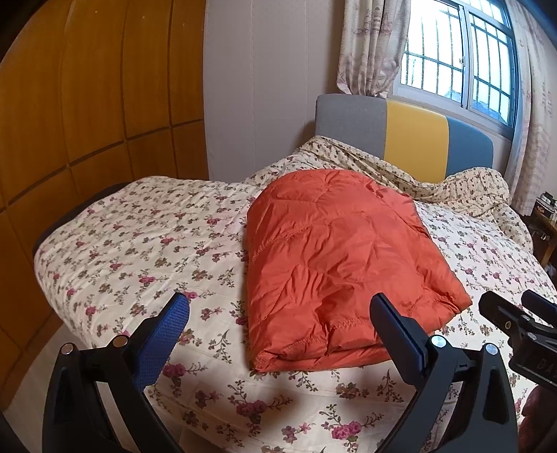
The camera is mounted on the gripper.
Measured from the camera, the spot at (225, 307) is 28.9 centimetres away.
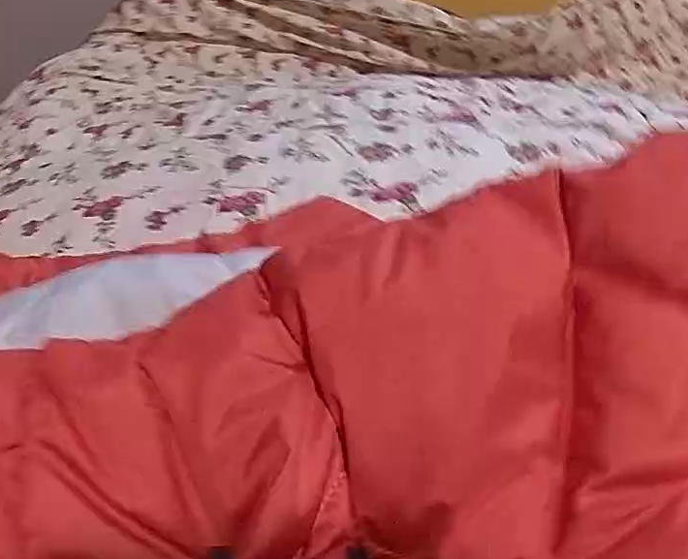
Measured from the camera, the spot at (178, 407) is 15.4 centimetres away.
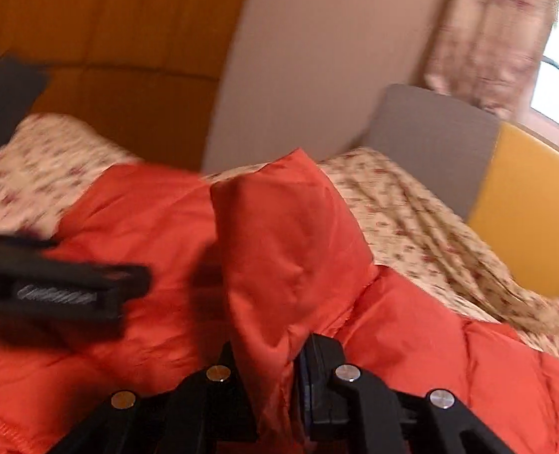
Measured from the camera, the spot at (283, 47) is 128.0 centimetres away.
